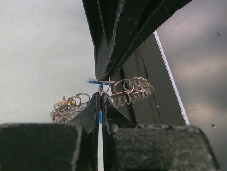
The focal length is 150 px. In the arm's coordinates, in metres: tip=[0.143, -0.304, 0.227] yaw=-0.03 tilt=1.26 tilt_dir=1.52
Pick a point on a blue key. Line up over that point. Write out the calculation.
Blue key: at (95, 81)
Going straight down, the gripper lands at: (94, 120)
Error right in the image ≈ -0.005 m
Error up in the image ≈ 0.013 m
Image right, in the arm's axes = (cos(yaw), sin(yaw)) = (cos(-0.03), sin(-0.03)) = (1.000, -0.030)
Image up, in the arm's axes = (-sin(yaw), cos(yaw)) = (0.030, 1.000)
Move = error right × image right + error up × image up = -0.005 × (1.000, -0.030) + 0.013 × (0.030, 1.000) = (-0.005, 0.013) m
New position = tip + move = (0.143, -0.304) + (-0.005, 0.013) = (0.138, -0.291) m
Length of the move = √((-0.005)² + 0.013²) = 0.014 m
Already lined up (within 0.02 m)? 0.014 < 0.02, so yes
